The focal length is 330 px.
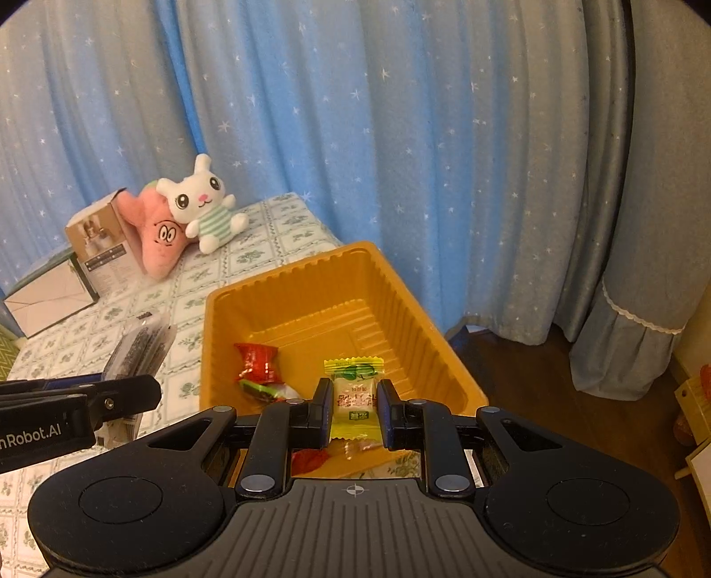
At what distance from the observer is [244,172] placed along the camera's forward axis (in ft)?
2.44

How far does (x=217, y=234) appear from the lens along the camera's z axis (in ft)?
1.95

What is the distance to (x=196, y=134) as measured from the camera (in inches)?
26.14

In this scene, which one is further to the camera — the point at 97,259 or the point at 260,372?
the point at 97,259

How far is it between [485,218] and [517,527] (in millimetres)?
1066

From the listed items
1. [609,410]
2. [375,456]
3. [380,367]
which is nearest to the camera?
[380,367]

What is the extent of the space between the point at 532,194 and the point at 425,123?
1.328 feet

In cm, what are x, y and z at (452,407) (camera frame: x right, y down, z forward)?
(7.7, 7.7, 24.4)

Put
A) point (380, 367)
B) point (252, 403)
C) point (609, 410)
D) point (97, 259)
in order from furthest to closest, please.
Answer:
point (609, 410) → point (97, 259) → point (252, 403) → point (380, 367)

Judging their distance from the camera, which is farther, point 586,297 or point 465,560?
point 586,297

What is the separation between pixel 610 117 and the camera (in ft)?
2.05

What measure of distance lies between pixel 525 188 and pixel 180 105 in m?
0.98

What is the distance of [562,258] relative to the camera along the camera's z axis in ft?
3.05

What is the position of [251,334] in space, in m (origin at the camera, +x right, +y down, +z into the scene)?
(-0.130, 0.033, 0.409)

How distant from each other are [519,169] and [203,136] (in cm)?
87.3

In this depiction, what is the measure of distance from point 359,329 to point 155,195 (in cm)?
51.9

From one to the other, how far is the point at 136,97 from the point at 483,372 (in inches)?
55.79

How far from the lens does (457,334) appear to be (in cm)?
131.4

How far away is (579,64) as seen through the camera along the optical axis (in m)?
0.54

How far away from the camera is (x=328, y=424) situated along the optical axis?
3.78 inches

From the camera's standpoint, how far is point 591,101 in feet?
2.04

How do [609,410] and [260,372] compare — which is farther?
[609,410]

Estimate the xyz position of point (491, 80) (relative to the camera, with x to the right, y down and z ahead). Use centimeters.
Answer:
(36.1, -59.9, 67.4)
